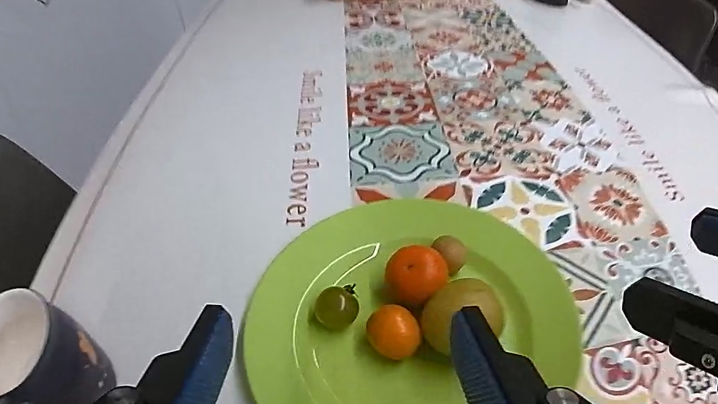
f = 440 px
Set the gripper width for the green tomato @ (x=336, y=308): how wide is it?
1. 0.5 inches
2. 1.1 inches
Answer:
2.
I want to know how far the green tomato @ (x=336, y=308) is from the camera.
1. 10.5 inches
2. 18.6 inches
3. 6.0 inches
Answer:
1.
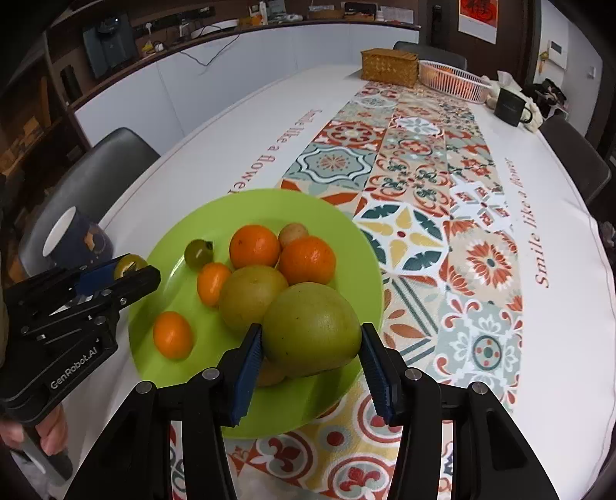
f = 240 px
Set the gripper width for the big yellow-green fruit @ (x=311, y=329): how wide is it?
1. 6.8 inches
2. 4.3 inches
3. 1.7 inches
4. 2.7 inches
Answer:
3.
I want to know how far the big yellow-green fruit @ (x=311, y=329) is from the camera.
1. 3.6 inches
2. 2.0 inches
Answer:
1.
